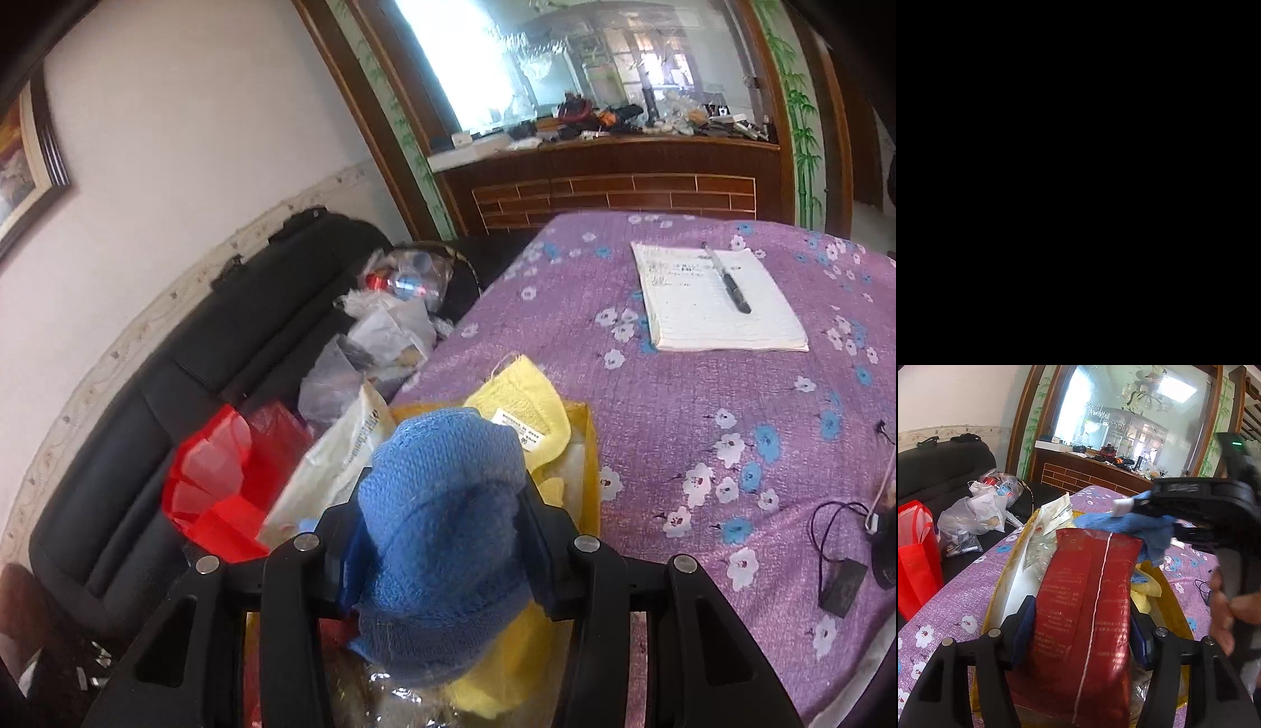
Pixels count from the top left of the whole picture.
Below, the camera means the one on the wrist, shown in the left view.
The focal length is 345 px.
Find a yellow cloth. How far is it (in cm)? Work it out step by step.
Pixel: (527, 403)
Edges: (491, 377), (562, 452)
Apparent size = √((562 − 491)² + (452 − 377)²) = 103 px
Actual size ≈ 6.3 cm
Depth = focal length × actual size / apparent size = 345 × 6.3 / 103 = 21.1 cm
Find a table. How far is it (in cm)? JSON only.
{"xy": [728, 426], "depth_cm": 17.6}
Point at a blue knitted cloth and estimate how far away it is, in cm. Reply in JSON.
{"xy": [443, 533], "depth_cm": 7.7}
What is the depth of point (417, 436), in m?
0.09
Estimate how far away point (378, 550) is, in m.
0.08
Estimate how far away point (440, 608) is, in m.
0.07
